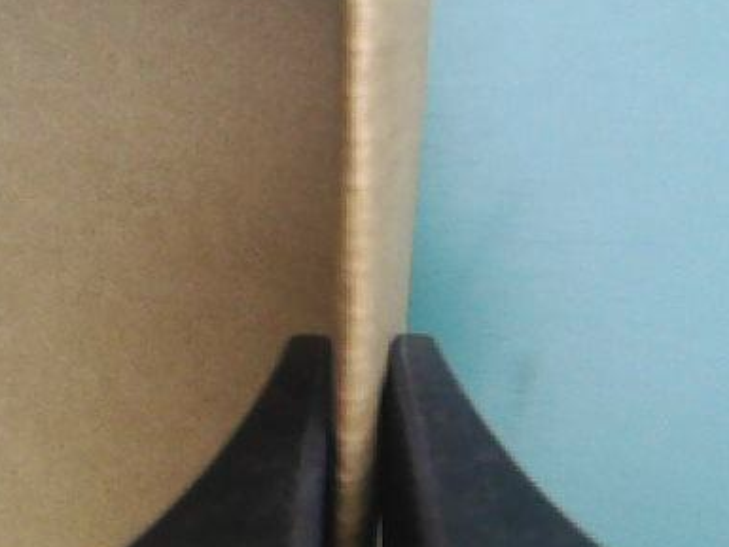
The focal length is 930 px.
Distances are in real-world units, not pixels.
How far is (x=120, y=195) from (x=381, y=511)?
0.112 meters

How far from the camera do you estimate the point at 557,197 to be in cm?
29.4

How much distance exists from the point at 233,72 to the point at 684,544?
0.683ft

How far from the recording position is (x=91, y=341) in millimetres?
209

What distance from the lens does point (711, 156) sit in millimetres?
292

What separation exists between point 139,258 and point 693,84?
0.184 metres

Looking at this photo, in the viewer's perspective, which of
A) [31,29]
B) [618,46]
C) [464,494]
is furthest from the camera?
[618,46]

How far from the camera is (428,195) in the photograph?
0.963 feet

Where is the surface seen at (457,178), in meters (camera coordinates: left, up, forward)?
(-0.029, 0.030, 0.294)

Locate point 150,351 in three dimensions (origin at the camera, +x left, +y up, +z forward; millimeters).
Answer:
(47, -17, 207)

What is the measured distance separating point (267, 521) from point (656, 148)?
241 millimetres

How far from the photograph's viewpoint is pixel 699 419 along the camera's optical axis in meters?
0.299

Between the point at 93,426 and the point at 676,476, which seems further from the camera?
the point at 676,476

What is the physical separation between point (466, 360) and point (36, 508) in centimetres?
13.4

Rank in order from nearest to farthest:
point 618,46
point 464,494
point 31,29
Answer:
point 464,494 < point 31,29 < point 618,46

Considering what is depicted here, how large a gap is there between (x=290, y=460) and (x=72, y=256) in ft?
0.424

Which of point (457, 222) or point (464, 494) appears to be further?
point (457, 222)

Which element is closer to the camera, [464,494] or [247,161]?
[464,494]

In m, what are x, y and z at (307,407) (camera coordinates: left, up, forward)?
(0.006, -0.014, 0.099)

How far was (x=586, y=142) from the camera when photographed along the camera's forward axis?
292 mm

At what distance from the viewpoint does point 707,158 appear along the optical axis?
292 mm

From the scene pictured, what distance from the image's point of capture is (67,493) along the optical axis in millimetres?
219

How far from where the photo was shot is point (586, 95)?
29.1 centimetres
